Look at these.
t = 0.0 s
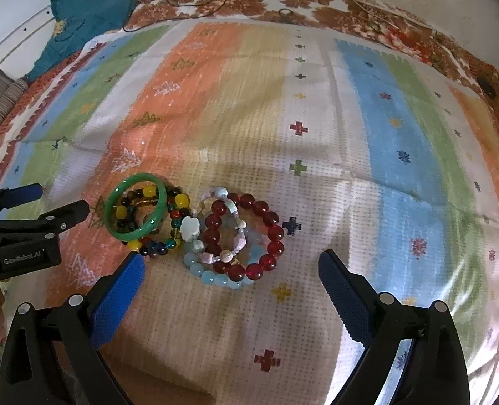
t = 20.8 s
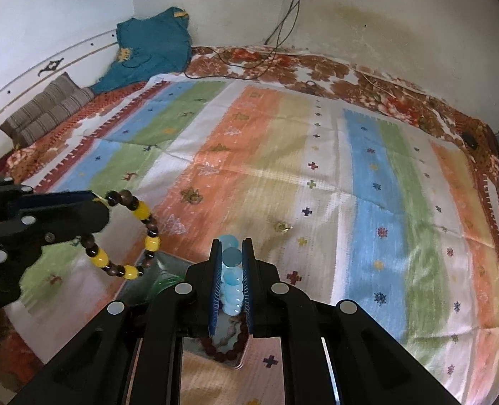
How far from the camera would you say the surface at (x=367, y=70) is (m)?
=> Close to 0.711 m.
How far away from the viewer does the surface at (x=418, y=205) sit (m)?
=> Around 0.362 m.
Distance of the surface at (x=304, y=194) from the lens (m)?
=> Roughly 0.364 m.
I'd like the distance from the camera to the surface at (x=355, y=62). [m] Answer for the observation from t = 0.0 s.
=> 0.310 m.
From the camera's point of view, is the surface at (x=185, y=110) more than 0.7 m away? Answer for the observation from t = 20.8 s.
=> No.
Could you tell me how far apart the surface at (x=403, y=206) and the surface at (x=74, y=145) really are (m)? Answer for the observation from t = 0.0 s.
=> ~0.413 m
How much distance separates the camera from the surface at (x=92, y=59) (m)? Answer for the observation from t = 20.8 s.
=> Looks like 0.683 m.
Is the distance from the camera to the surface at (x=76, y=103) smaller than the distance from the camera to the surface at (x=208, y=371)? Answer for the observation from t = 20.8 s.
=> No.
